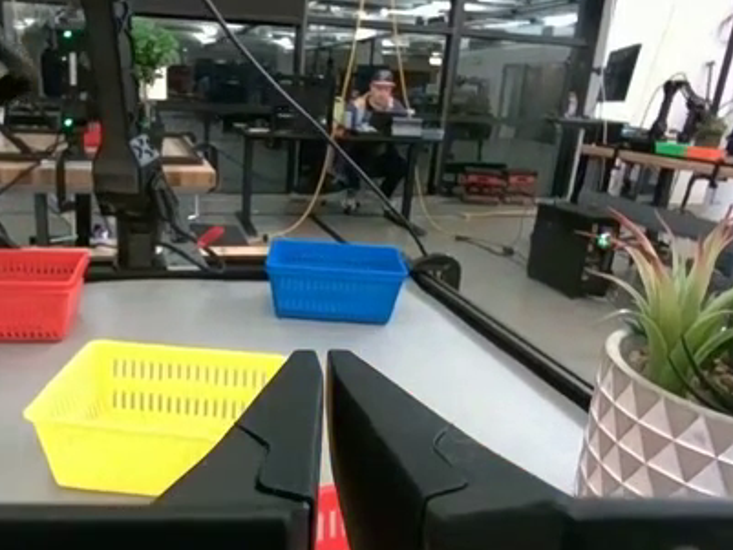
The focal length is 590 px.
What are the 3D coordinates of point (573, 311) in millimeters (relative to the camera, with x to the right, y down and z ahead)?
(991, 179, 3084)

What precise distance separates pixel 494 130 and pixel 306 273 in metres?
4.21

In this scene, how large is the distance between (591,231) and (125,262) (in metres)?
2.94

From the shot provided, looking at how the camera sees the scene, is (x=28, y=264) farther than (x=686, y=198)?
No

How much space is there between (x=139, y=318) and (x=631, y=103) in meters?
4.00

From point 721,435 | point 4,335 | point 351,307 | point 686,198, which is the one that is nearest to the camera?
point 721,435

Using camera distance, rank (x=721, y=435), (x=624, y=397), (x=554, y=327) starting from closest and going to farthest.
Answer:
(x=721, y=435) → (x=624, y=397) → (x=554, y=327)

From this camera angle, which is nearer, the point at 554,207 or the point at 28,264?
the point at 28,264

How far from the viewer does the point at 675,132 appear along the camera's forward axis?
3404 millimetres

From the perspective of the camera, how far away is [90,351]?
39.9cm

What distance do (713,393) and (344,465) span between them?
248 millimetres

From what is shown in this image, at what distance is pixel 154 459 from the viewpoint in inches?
13.09

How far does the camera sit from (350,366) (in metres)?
0.10

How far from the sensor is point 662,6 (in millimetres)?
3937

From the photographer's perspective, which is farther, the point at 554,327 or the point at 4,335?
the point at 554,327

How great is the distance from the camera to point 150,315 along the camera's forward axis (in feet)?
1.99

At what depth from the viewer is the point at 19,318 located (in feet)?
1.65

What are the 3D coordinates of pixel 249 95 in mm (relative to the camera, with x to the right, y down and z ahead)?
(-791, -1203, 3944)

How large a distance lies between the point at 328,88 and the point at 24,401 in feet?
11.18

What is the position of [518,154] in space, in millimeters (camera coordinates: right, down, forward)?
(1106, -898, 4661)

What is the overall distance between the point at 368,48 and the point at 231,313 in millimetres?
3800

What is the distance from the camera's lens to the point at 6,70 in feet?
1.00

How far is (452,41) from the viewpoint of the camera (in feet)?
13.94
